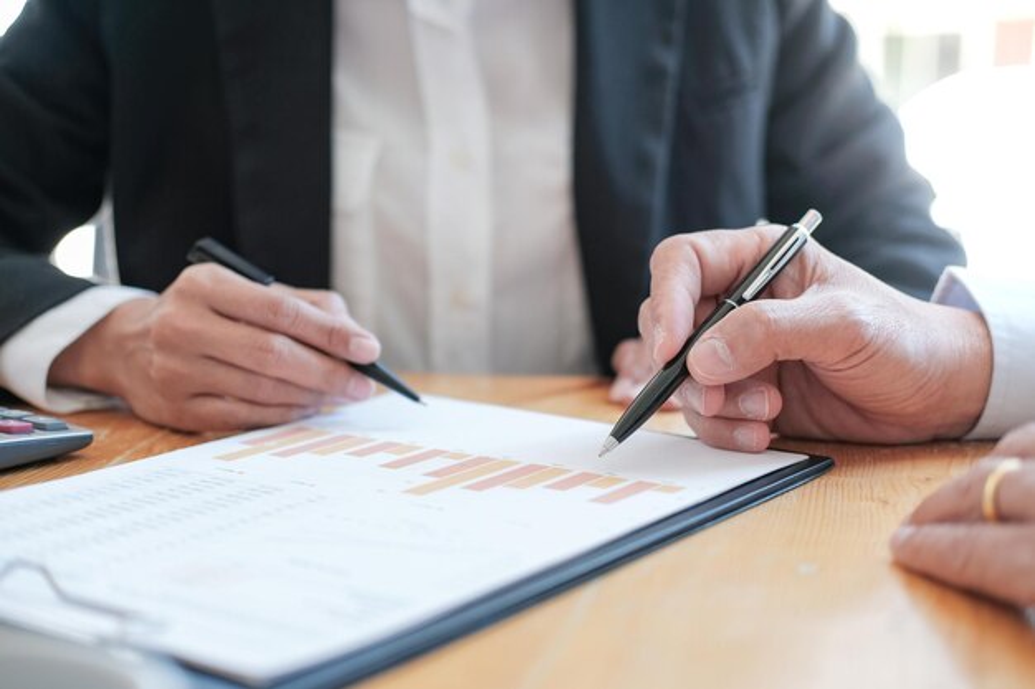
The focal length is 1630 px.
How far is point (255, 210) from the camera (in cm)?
94.7
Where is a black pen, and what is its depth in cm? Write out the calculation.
Location: (718, 314)
Endpoints: (600, 455), (817, 212)
Span in the image = √((817 - 600)² + (455 - 212)²) = 326 px
Physical span ≈ 13.2 cm
Distance = focal length · physical span / span in the image = 1630 · 13.2 / 326 = 66.0 cm
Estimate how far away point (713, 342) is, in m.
0.632
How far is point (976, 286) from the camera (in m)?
0.725
